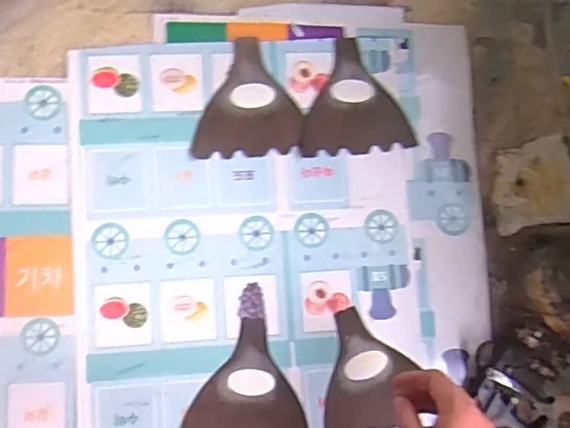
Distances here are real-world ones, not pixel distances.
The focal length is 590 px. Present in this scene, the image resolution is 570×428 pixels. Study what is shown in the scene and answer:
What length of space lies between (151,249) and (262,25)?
0.910 feet

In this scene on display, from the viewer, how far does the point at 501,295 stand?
66.1 centimetres

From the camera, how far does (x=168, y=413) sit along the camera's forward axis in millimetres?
612

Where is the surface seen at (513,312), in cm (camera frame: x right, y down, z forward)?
(25.2, 10.9, 65.7)

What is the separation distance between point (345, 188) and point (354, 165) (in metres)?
0.028

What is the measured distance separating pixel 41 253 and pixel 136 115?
7.13 inches

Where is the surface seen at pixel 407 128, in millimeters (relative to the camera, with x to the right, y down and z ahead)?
(142, -99, 687)

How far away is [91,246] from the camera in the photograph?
2.043 ft

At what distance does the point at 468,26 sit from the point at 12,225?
1.882 ft

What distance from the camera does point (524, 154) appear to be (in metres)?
0.690

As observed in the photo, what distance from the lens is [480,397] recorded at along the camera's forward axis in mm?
638

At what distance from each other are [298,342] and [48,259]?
0.283 metres

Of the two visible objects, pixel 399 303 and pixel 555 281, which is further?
pixel 399 303

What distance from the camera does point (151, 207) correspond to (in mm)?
636

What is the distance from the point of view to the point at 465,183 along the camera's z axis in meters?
0.681

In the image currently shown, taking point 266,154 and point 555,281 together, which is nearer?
point 555,281

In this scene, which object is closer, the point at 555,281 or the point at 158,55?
the point at 555,281

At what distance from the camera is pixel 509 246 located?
670 millimetres

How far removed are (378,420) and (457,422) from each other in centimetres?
18.4

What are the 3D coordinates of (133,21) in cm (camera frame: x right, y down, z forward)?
(-17.3, -22.1, 66.7)

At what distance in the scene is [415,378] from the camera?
0.548 m
